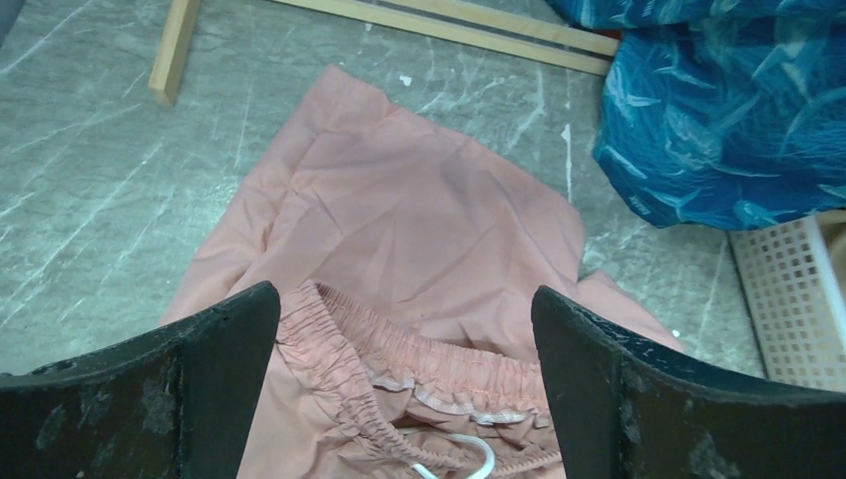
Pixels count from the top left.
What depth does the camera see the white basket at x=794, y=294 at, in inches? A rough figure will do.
Approximately 15 inches.
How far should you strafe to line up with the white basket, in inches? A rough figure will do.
13 inches right.
